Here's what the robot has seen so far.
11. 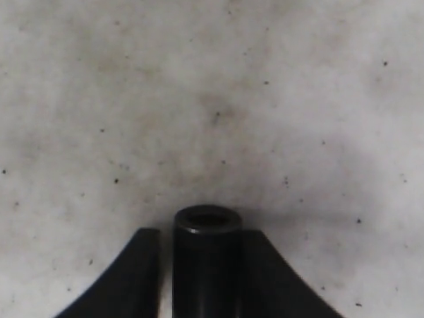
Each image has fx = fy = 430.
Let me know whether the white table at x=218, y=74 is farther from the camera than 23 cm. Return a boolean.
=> False
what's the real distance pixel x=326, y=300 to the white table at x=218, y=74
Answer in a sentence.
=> The distance separating pixel x=326, y=300 and the white table at x=218, y=74 is roughly 7.1 cm.
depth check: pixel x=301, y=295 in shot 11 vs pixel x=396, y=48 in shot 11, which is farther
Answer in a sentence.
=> For pixel x=301, y=295 in shot 11 versus pixel x=396, y=48 in shot 11, the deeper object is pixel x=396, y=48 in shot 11.
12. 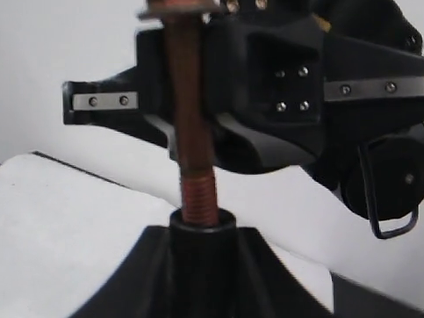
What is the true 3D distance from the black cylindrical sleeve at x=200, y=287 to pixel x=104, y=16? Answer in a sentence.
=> As the crow flies, the black cylindrical sleeve at x=200, y=287 to pixel x=104, y=16 is 66.5 cm.
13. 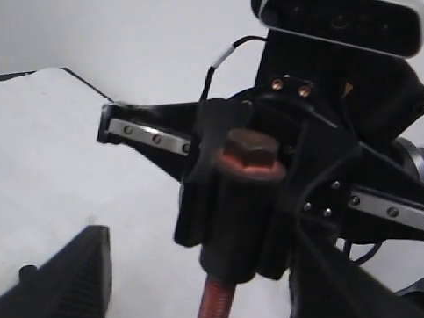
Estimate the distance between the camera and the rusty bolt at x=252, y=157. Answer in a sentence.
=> The distance from the camera to the rusty bolt at x=252, y=157 is 12.2 cm.
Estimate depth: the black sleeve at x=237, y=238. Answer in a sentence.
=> The black sleeve at x=237, y=238 is at a depth of 12.4 cm.
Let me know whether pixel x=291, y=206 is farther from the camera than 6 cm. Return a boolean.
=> True
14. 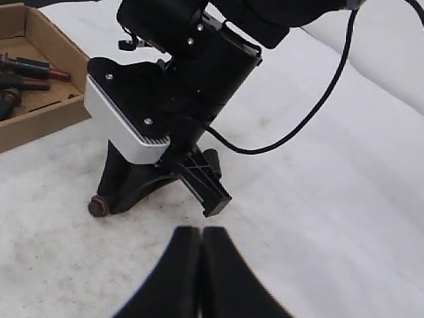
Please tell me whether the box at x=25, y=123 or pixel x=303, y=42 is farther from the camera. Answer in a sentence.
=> Of the box at x=25, y=123 and pixel x=303, y=42, the one farther from the camera is pixel x=303, y=42.
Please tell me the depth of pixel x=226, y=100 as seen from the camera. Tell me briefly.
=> The camera is separated from pixel x=226, y=100 by 30.6 cm.
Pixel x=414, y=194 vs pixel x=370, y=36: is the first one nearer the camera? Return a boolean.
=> True
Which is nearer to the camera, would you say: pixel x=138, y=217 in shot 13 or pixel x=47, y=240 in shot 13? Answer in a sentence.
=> Between pixel x=47, y=240 in shot 13 and pixel x=138, y=217 in shot 13, the nearer to the camera turns out to be pixel x=47, y=240 in shot 13.
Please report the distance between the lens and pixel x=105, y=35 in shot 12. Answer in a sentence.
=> Pixel x=105, y=35 in shot 12 appears at a camera distance of 70.3 cm.
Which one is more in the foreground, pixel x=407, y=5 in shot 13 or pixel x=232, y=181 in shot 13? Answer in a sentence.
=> When pixel x=407, y=5 in shot 13 and pixel x=232, y=181 in shot 13 are compared by distance to the camera, the closer is pixel x=232, y=181 in shot 13.
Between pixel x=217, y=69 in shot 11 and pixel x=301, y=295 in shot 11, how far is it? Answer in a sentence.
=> From pixel x=301, y=295 in shot 11 to pixel x=217, y=69 in shot 11 it is 5.8 cm.
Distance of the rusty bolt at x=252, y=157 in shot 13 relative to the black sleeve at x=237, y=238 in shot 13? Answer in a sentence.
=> Measured point to point, the black sleeve at x=237, y=238 in shot 13 and the rusty bolt at x=252, y=157 in shot 13 are 2.3 cm apart.
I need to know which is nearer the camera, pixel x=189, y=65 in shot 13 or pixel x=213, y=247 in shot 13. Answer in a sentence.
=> Between pixel x=189, y=65 in shot 13 and pixel x=213, y=247 in shot 13, the one closer to the camera is pixel x=213, y=247 in shot 13.
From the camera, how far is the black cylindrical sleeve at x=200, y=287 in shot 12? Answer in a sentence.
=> The distance from the camera to the black cylindrical sleeve at x=200, y=287 in shot 12 is 10.5 cm.
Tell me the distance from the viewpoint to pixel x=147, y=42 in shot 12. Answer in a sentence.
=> The distance between the lens and pixel x=147, y=42 in shot 12 is 10.5 cm.
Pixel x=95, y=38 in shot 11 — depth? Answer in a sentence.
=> Seen from the camera, pixel x=95, y=38 in shot 11 lies at a depth of 11.0 cm.
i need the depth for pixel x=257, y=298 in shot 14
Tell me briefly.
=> The depth of pixel x=257, y=298 in shot 14 is 8.3 cm.
